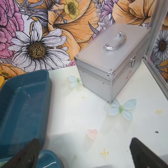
Along the approach direction, how far must the gripper still advance to reach the silver latched case near (111, 61)?
A: 1.691 metres
B: 0.224 metres
C: 0.862 metres
D: 0.440 metres

B: 0.224 metres

Should the hand be moved left or right to match up with the silver latched case near (111, 61)?
A: left
B: right

B: right

The silver latched case near (111, 61) relative to the end effector axis, up/down, as seen from the wrist camera?
A: down 0.027 metres
B: up 0.027 metres

B: up 0.027 metres

